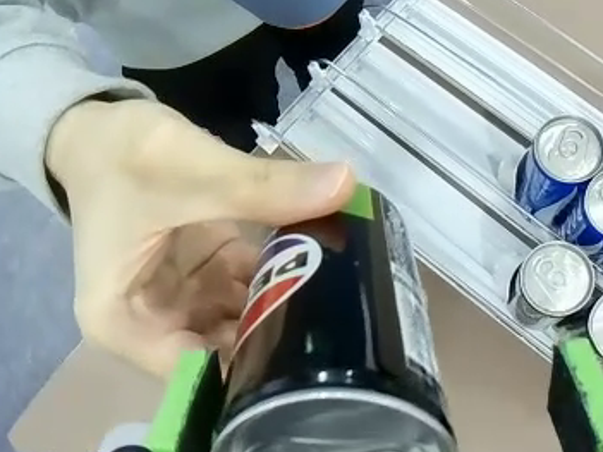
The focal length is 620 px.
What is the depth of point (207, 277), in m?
0.233
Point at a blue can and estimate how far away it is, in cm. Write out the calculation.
Location: (564, 157)
Edges: (530, 147), (585, 185)
Apparent span = √((585 − 530)² + (185 − 147)²) = 67 px
Physical span ≈ 4.7 cm
Distance from the camera = focal length × physical span / apparent span = 620 × 4.7 / 67 = 43.5 cm
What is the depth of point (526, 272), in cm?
41.4
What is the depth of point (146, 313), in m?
0.207
